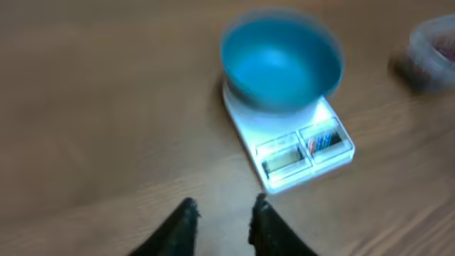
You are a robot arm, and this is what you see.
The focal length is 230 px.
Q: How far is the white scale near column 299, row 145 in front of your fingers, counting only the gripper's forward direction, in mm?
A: 221
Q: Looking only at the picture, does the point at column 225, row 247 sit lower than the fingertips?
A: yes
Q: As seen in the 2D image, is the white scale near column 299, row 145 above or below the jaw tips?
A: above
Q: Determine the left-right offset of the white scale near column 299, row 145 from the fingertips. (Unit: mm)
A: right by 104
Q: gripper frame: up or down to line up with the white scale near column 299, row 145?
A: down
